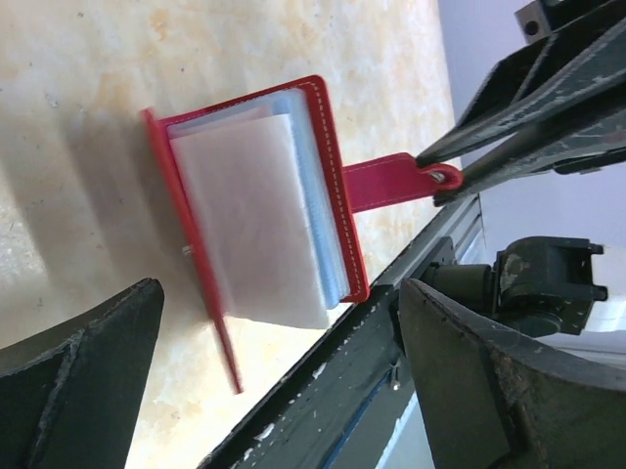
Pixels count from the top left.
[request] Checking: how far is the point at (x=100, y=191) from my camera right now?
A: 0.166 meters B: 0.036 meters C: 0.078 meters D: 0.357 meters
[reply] A
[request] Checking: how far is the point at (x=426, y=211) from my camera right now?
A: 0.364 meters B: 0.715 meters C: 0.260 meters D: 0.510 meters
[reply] D
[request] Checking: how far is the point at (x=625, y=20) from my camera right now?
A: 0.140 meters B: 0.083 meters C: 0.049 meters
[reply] A
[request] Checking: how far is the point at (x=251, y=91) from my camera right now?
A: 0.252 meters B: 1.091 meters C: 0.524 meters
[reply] A
